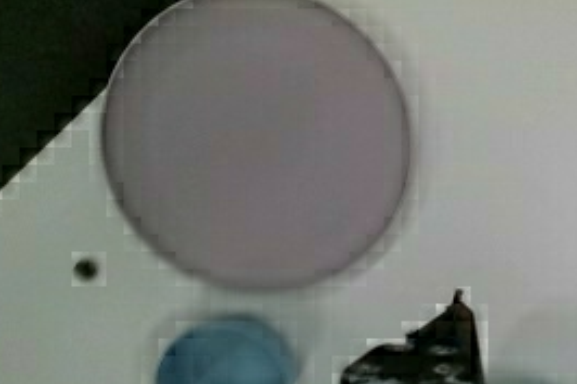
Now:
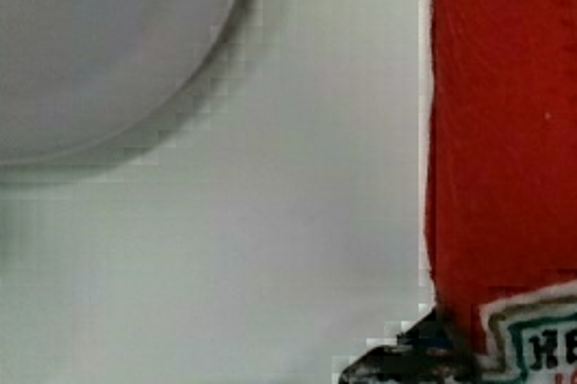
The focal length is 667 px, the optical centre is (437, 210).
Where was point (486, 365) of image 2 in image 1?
moved
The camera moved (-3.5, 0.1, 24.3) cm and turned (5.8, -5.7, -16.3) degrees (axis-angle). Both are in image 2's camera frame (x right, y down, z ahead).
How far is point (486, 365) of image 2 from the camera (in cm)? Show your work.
Same point in image 1: it moved, so can't triangulate
Depth by eye ~ 13.4 cm
